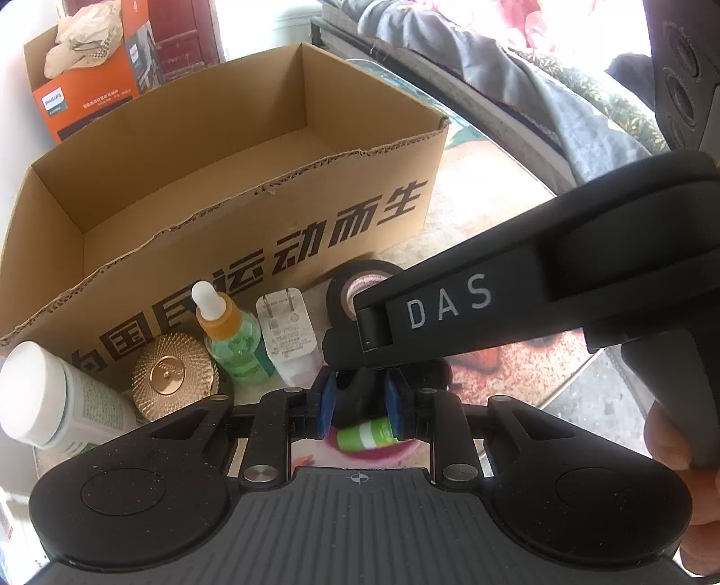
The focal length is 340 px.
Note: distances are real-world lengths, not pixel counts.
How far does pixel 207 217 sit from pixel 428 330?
4.42 inches

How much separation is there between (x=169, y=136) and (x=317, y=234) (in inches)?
8.44

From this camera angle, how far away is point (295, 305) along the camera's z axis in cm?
18.4

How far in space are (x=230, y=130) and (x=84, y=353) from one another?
10.36 inches

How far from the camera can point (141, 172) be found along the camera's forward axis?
271 millimetres

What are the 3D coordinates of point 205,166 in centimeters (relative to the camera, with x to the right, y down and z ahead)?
(-16.9, -14.1, 31.6)

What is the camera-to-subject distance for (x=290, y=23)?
1.40 m

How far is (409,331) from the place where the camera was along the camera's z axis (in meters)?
0.08

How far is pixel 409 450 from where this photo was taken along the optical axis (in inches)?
7.25

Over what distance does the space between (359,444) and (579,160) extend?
0.38m

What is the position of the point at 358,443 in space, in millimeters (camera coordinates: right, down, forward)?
(-2, 80, 171)

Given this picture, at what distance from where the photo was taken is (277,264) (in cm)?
19.4

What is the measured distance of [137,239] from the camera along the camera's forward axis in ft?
0.86

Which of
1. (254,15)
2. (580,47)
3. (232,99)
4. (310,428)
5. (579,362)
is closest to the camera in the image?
(310,428)

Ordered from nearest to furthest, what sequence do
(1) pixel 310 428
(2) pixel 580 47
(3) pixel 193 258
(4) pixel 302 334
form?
(1) pixel 310 428, (3) pixel 193 258, (4) pixel 302 334, (2) pixel 580 47

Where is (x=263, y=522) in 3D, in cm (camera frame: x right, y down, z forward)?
(-1.7, 3.9, 4.7)

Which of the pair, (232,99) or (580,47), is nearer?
(232,99)

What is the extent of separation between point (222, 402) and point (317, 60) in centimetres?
30.5

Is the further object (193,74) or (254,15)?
(254,15)

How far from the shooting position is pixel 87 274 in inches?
9.50

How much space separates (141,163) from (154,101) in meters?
0.07

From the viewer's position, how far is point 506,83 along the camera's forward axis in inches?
14.80

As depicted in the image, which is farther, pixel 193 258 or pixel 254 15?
pixel 254 15
